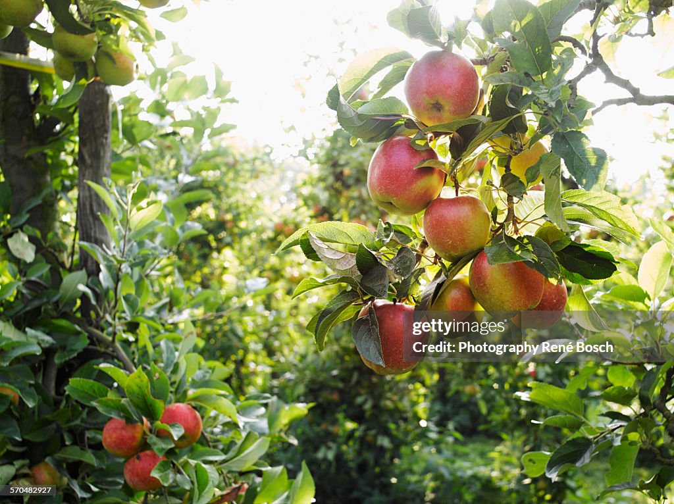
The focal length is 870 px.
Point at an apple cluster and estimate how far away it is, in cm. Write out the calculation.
Location: (453, 215)
Endpoints: (426, 53), (467, 314)
Size in the image = √((467 − 426)² + (314 − 53)²) = 264 px
True size ≈ 25.2 cm
Distance = focal length × true size ÷ size in the image = 870 × 25.2 ÷ 264 = 83.0 cm
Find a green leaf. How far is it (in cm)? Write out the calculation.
Location: (333, 234)
Endpoints: (276, 249), (373, 233)
Size in the image = √((373 − 276)² + (249 − 233)²) = 98 px
True size ≈ 9.7 cm
Distance = focal length × true size ÷ size in the image = 870 × 9.7 ÷ 98 = 86.1 cm
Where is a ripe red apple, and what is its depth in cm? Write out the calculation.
Location: (442, 87)
Endpoints: (409, 104), (476, 72)
Size in the image = √((476 − 409)² + (104 − 72)²) = 74 px
True size ≈ 7.1 cm
Distance = focal length × true size ÷ size in the image = 870 × 7.1 ÷ 74 = 83.5 cm
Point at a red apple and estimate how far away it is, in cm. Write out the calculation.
Location: (403, 177)
Endpoints: (378, 147), (426, 206)
Size in the image = √((426 − 378)² + (206 − 147)²) = 76 px
True size ≈ 7.3 cm
Distance = focal length × true size ÷ size in the image = 870 × 7.3 ÷ 76 = 83.6 cm
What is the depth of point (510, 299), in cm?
81.0
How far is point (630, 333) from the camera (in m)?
1.091
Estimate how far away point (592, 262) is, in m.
0.814
